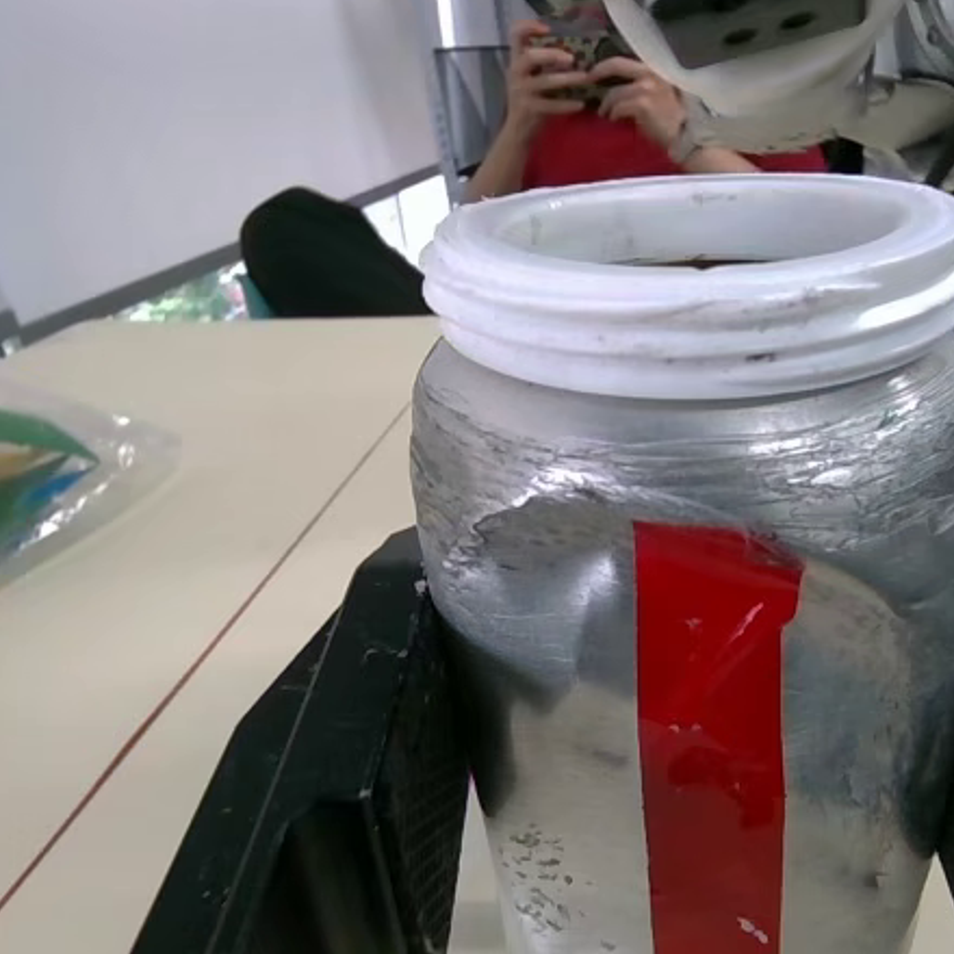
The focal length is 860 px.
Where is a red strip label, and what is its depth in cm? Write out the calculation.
Pixel: (716, 590)
Opposite edges: (642, 757), (781, 757)
Size in the image = 781 − 642 = 139 px
Physical size ≈ 1.0 cm
Depth = focal length × physical size ÷ size in the image = 860 × 1.0 ÷ 139 = 6.2 cm
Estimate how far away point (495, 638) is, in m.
0.067
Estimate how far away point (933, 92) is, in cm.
19.9
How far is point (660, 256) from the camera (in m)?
0.086
